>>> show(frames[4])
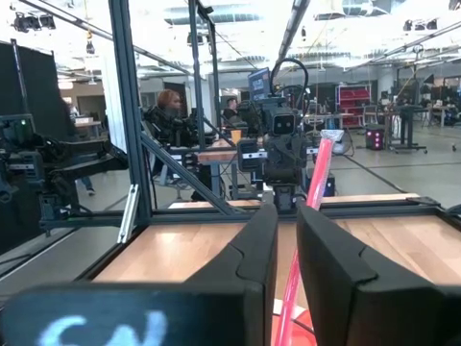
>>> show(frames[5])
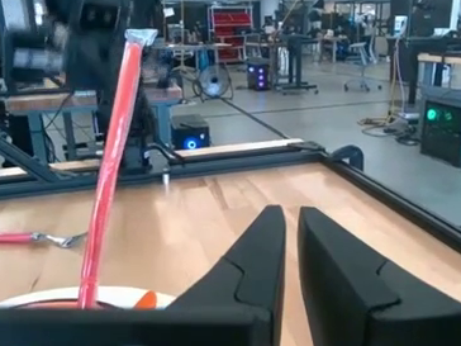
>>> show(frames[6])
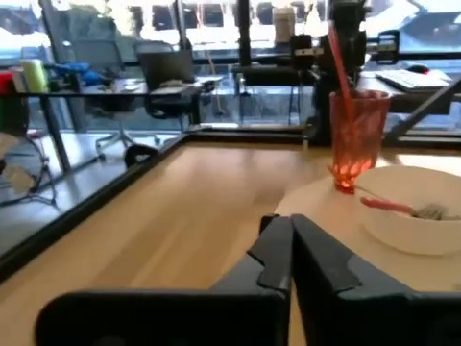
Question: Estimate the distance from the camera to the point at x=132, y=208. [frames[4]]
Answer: ~79.6 centimetres.

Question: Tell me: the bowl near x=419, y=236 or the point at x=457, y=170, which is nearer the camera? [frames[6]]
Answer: The bowl near x=419, y=236.

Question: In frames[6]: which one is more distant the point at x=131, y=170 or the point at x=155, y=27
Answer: The point at x=155, y=27.

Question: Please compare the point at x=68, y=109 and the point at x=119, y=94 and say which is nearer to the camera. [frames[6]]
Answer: The point at x=119, y=94.

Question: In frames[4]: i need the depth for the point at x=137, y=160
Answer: ~81.3 centimetres.

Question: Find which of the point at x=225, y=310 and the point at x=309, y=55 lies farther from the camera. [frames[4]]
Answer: The point at x=309, y=55.

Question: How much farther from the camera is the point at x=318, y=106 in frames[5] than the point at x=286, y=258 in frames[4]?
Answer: 414.4 centimetres.

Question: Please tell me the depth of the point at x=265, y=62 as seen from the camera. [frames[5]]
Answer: ~532.9 centimetres.

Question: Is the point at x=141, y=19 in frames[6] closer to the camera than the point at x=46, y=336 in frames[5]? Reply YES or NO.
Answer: NO.

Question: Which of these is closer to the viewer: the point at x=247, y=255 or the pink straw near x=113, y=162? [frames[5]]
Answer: The point at x=247, y=255.

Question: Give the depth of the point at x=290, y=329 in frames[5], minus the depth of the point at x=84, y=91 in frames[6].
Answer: -215.0 centimetres.

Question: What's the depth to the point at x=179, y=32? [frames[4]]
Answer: ~446.9 centimetres.

